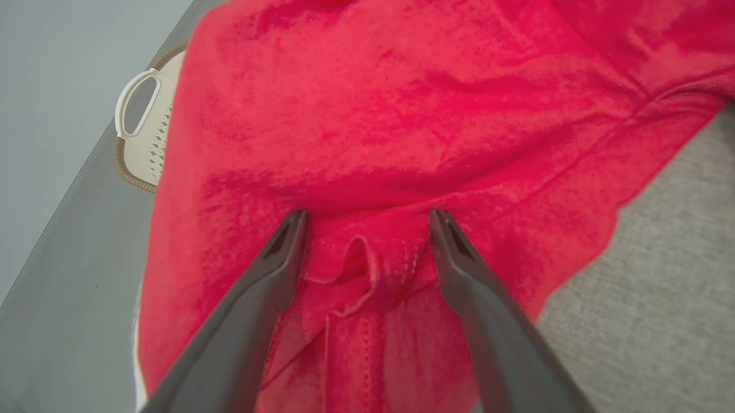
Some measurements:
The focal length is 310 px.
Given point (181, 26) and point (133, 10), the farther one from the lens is point (181, 26).
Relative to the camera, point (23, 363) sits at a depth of 463 millimeters.
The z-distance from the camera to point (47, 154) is 479 millimeters.
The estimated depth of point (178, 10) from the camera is 578 millimeters.
